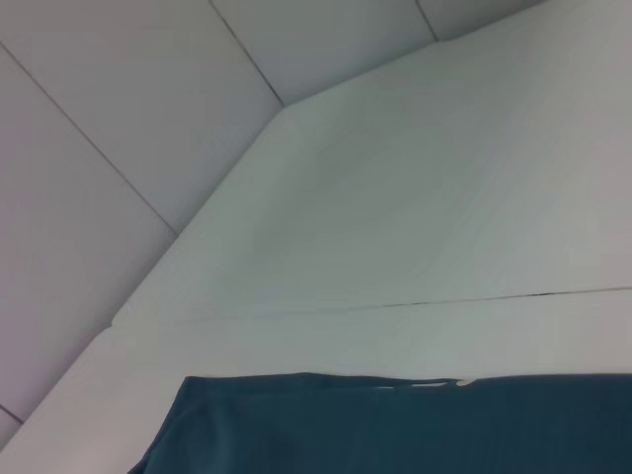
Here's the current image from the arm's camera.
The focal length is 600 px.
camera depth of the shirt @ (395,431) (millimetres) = 423
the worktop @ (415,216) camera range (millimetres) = 623
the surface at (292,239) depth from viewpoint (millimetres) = 760
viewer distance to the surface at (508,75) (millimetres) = 739
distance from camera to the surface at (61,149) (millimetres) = 941
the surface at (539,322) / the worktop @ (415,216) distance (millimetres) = 226
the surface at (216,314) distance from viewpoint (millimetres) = 730
